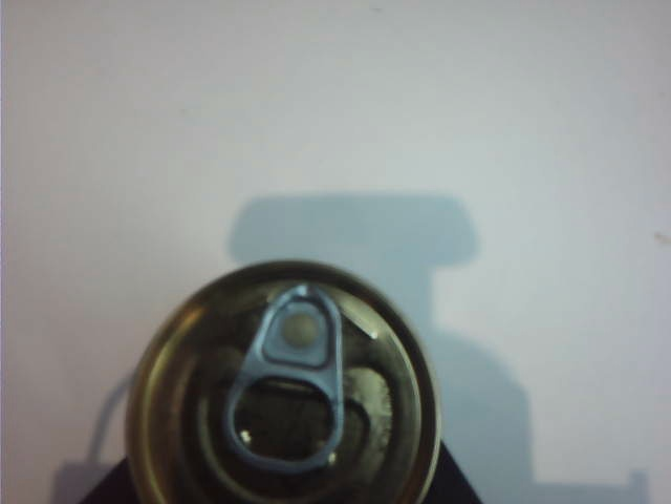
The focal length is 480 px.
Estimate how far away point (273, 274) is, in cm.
8.9
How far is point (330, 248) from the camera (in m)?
0.163
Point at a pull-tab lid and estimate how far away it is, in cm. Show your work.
Location: (283, 389)
Endpoints: (134, 383), (432, 383)
Apparent size = 432 - 134 = 298 px
Actual size: about 5.2 cm
Distance from the camera = focal length * actual size / apparent size = 480 * 5.2 / 298 = 8.4 cm
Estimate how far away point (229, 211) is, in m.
0.169
